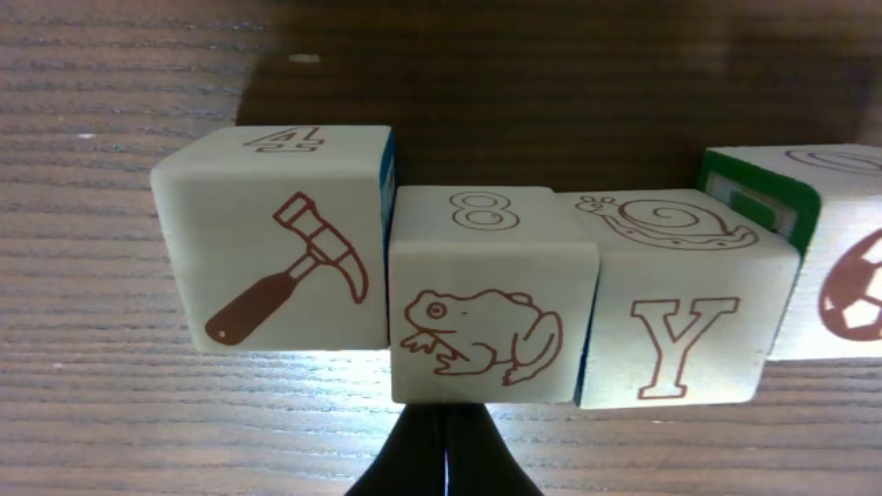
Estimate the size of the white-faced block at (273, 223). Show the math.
Actual size ≈ 3.7 cm
Opposite edges: (272, 127), (275, 349)
Size in the image = √((275 - 272)² + (349 - 127)²) = 222 px
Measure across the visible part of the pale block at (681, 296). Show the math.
Actual size ≈ 3.9 cm
Opposite edges: (677, 190), (687, 404)
Size in the image = √((687 - 677)² + (404 - 190)²) = 214 px
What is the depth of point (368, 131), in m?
0.078
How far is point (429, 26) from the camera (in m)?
0.077
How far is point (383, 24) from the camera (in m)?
0.077
